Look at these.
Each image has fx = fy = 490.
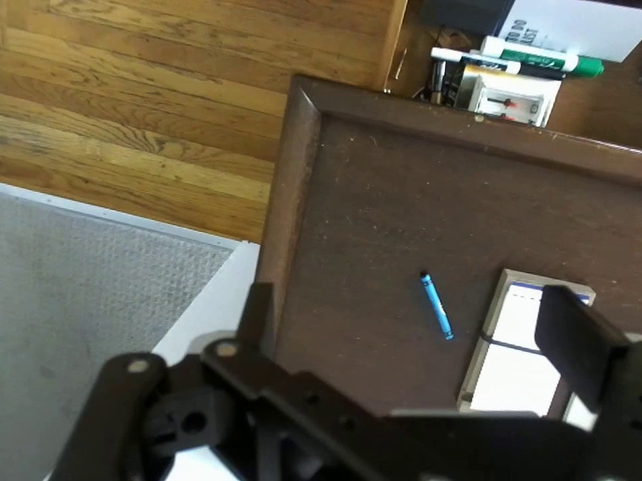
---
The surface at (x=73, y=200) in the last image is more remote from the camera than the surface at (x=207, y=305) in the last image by thirty-five centimetres.
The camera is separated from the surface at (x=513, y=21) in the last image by forty-seven centimetres.
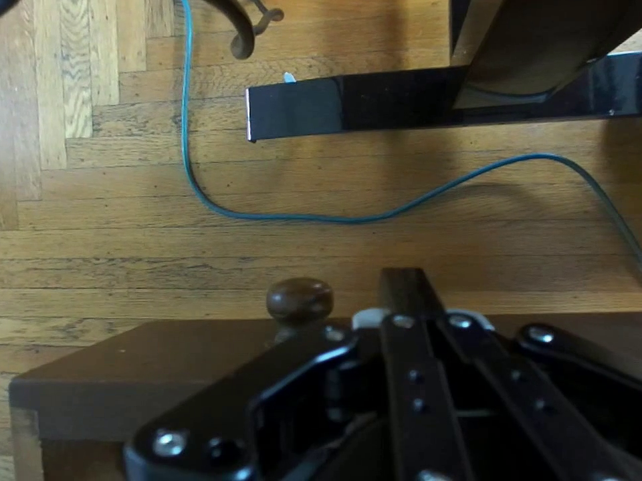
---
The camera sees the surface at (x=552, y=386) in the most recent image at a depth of ten centimetres.
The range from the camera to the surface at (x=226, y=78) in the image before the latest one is one hundred ten centimetres.
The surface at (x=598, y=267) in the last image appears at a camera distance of seventy-one centimetres.
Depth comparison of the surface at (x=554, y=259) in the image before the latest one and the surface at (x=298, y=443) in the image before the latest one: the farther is the surface at (x=554, y=259) in the image before the latest one.
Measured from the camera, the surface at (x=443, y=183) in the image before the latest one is forty-five centimetres away.
